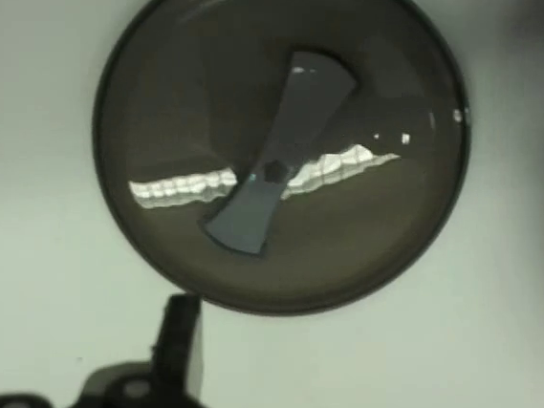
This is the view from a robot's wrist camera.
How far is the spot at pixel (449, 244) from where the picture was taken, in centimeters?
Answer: ~22.5 centimeters
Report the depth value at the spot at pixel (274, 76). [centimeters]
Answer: ~20.2 centimeters
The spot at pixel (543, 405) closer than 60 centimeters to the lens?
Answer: yes
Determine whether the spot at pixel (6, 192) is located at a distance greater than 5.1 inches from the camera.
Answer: yes
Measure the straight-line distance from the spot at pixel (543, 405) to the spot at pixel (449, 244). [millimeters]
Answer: ~73 millimeters
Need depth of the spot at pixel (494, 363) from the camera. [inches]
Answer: ~9.5 inches
